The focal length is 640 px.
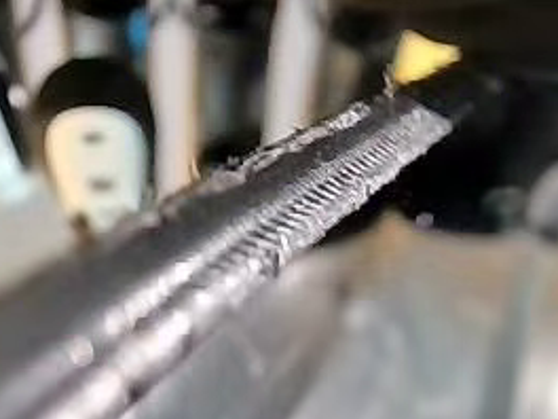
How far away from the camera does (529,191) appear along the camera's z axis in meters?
0.108

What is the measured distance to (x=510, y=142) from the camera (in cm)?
9.6

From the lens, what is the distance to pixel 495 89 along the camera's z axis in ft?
0.271

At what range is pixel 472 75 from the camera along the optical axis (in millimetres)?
75

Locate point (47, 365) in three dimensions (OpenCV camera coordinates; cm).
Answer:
(-1.2, 0.8, 3.0)

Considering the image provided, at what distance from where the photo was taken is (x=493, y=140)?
3.86 inches

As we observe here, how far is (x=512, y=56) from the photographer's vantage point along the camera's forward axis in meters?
0.078

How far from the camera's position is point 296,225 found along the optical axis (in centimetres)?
4.7

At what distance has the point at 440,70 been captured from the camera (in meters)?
0.072

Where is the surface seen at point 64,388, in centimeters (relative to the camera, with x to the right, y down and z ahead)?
(-1.1, 0.9, 3.0)

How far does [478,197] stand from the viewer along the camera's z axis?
0.116 metres

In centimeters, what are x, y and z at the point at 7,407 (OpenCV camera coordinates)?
(-1.3, 0.9, 2.8)
